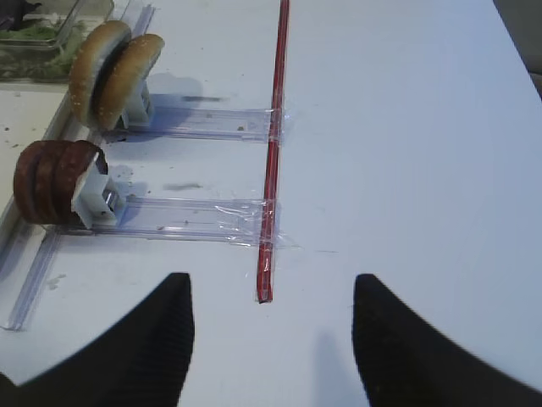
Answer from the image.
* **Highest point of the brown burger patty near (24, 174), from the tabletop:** 6 centimeters
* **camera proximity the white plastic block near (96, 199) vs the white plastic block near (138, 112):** The white plastic block near (96, 199)
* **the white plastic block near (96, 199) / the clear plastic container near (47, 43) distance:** 20 centimeters
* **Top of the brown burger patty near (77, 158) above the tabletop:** 6 centimeters
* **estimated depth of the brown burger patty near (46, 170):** 29 centimeters
